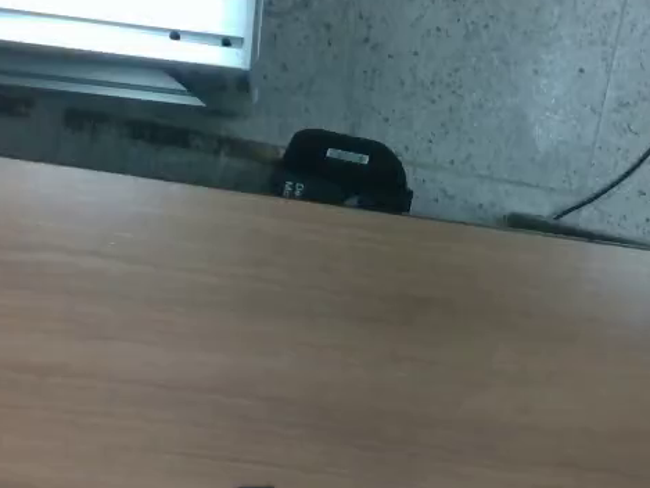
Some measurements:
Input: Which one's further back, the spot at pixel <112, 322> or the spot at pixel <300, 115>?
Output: spot at pixel <300, 115>
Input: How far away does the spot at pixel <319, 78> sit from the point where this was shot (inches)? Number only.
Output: 49.0
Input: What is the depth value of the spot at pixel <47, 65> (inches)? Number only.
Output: 41.7
